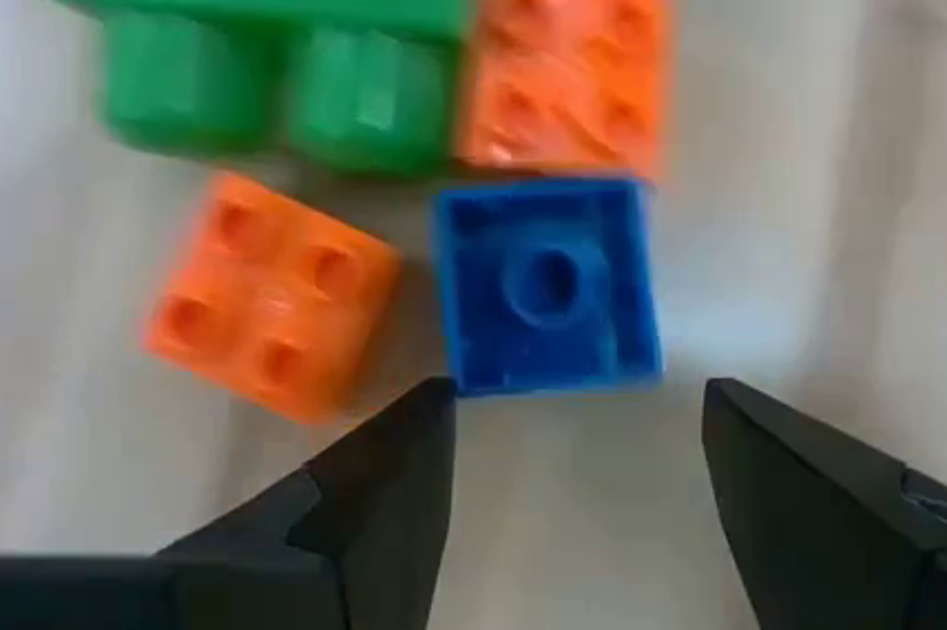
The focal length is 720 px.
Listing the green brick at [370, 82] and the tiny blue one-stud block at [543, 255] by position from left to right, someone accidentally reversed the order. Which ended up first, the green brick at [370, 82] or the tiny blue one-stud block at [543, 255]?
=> the tiny blue one-stud block
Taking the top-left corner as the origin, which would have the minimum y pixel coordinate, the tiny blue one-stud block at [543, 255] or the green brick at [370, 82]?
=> the green brick
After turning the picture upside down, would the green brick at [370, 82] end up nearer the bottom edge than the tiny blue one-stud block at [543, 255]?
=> yes
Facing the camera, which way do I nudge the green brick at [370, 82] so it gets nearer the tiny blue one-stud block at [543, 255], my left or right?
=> left
